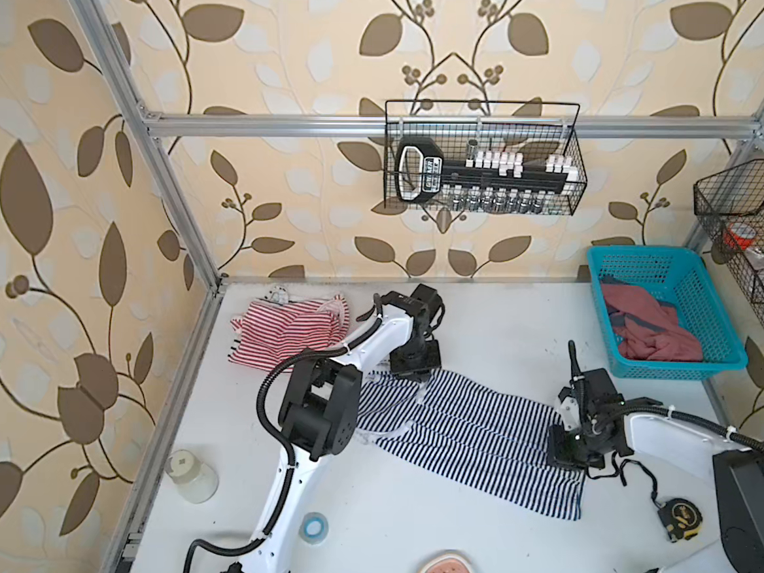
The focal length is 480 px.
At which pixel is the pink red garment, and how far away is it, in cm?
(638, 341), 105.8 cm
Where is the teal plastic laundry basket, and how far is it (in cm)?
(666, 316), 113.3 cm
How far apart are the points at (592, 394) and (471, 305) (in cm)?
52.3
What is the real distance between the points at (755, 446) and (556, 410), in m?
0.407
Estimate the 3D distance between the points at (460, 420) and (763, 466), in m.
0.547
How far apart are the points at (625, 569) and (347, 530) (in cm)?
47.4
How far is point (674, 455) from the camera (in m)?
0.583
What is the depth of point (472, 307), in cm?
123.9
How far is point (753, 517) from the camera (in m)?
0.456
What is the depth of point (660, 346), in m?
1.011
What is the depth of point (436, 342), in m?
0.969
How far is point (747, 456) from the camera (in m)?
0.479
